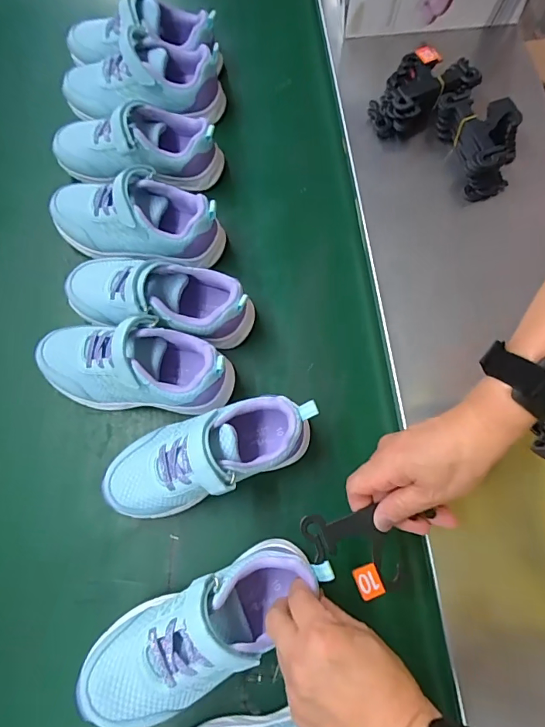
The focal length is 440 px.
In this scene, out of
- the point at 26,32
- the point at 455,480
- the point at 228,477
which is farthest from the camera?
the point at 26,32

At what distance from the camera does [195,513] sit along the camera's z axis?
1.331 ft

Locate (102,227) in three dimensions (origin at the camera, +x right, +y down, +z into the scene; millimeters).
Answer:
(-178, -143, 457)

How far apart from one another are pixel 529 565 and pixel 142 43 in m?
0.69

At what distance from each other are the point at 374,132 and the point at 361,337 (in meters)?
0.26

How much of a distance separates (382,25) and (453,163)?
0.703 ft

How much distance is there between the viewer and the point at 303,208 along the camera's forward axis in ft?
1.68

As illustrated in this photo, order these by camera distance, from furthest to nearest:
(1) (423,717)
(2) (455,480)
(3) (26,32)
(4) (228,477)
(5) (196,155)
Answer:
(3) (26,32)
(5) (196,155)
(4) (228,477)
(2) (455,480)
(1) (423,717)

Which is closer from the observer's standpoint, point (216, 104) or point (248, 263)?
point (248, 263)

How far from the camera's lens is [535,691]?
1.273 ft

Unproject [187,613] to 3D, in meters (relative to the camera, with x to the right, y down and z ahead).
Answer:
(-0.058, 0.172, 0.300)

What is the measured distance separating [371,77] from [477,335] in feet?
1.36

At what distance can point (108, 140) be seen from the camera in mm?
473

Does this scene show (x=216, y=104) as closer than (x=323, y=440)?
No

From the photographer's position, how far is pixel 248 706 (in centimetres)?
36.0

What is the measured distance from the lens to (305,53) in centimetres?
60.6

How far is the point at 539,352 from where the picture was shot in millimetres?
281

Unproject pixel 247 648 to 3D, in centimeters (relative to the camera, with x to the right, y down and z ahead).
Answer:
(-1.8, 19.8, 30.4)

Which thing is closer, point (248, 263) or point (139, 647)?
point (139, 647)

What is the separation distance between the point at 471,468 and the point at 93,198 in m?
0.43

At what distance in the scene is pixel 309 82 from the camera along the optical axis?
57.7cm

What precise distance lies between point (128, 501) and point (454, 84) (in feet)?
1.81

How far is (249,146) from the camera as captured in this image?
0.54 meters
